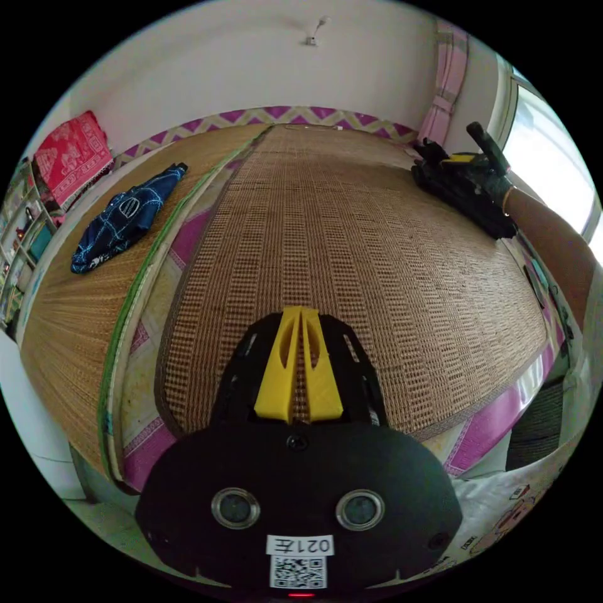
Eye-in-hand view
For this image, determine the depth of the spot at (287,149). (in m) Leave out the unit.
0.566

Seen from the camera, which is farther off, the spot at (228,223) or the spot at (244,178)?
spot at (244,178)

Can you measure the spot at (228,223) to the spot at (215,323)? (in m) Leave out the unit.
0.200

